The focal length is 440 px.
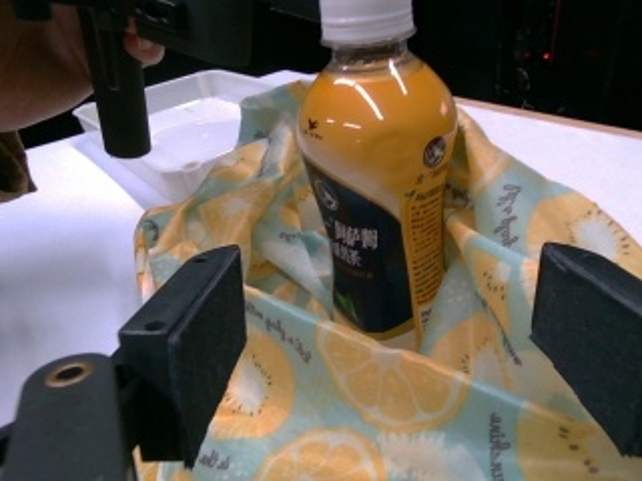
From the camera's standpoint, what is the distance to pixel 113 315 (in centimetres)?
28.5

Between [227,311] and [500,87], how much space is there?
190.6 centimetres

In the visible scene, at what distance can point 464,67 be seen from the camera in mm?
1703

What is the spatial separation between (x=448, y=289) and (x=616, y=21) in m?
1.84

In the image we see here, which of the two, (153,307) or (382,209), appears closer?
(153,307)

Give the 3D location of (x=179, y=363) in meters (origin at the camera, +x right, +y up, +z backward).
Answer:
(-0.021, -0.019, -0.067)

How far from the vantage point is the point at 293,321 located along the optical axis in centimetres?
17.2

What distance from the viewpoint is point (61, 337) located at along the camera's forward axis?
0.28 metres

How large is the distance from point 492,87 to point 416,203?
1.76m

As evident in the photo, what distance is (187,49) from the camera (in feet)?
0.46

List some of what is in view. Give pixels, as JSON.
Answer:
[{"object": "bag", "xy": [378, 391]}]

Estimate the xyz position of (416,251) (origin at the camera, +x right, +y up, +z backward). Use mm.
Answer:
(37, -4, -169)

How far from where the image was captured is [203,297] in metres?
0.08

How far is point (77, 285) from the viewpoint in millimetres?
316

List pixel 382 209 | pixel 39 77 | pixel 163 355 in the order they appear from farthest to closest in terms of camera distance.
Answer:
pixel 39 77 → pixel 382 209 → pixel 163 355

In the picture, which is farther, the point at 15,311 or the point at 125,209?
the point at 125,209

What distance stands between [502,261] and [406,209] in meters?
0.04

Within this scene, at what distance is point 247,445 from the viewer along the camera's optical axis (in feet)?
0.57
